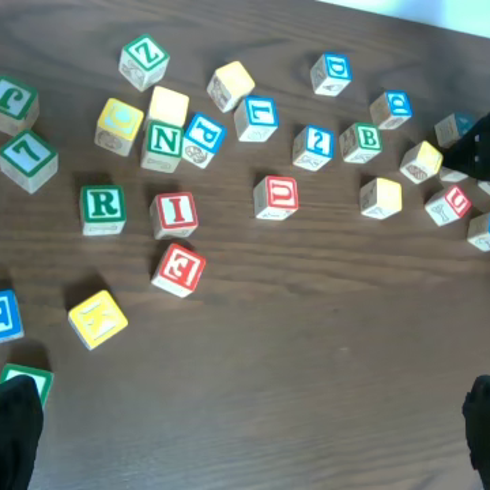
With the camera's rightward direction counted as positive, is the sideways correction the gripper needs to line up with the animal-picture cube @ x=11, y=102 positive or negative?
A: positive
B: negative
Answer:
B
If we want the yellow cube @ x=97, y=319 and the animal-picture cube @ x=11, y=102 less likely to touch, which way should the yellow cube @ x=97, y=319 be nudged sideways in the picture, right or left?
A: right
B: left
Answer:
A
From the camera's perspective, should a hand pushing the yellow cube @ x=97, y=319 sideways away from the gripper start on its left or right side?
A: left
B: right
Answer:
B
